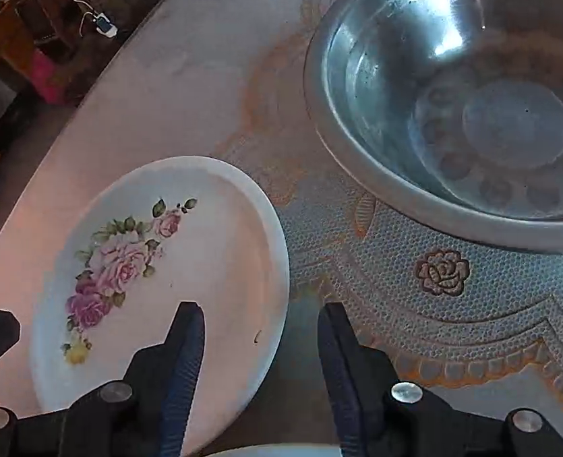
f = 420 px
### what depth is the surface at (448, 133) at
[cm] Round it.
18

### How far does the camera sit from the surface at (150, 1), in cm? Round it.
139

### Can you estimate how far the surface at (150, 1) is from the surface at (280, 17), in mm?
1410

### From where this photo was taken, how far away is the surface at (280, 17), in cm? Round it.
28

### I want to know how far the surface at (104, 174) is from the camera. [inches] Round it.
11

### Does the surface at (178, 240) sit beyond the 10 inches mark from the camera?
no

